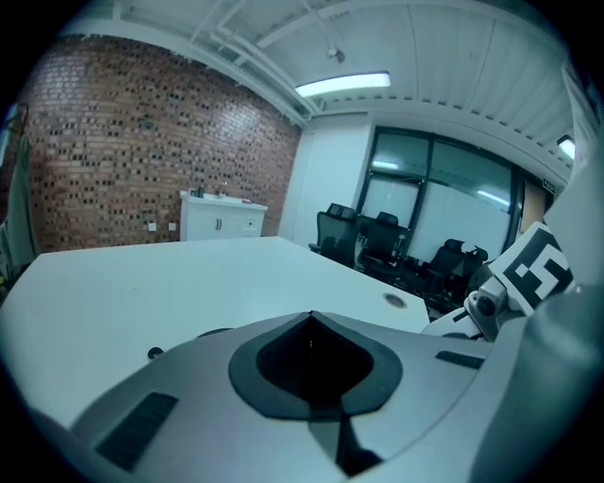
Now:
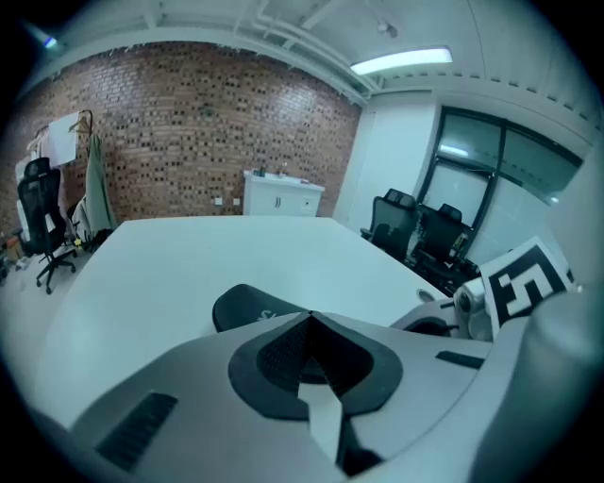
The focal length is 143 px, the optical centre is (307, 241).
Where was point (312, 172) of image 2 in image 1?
[254, 191]
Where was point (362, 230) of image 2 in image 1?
[310, 245]
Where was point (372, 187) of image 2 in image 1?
[312, 203]
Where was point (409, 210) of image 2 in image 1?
[350, 221]
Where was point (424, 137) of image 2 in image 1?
[359, 154]
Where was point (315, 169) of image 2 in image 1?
[257, 188]
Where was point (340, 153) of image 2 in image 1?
[281, 172]
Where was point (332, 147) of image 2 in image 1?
[273, 167]
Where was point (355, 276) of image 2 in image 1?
[320, 295]
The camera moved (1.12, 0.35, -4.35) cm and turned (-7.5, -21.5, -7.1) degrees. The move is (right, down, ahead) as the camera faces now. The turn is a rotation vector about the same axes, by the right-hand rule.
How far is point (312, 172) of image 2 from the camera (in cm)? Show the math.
In image 1: (254, 191)
Lens distortion: small
Without the rotation = (254, 191) rotated by (7.5, 21.5, 7.1) degrees = (316, 169)
Parallax in x = 316 - 312 = 4 px, too small to triangulate
Depth ~ 218.4 cm
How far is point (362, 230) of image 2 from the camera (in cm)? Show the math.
In image 1: (310, 245)
Lens distortion: small
Without the rotation = (310, 245) rotated by (7.5, 21.5, 7.1) degrees = (368, 230)
Parallax in x = 368 - 362 = 6 px, too small to triangulate
Depth ~ 115.7 cm
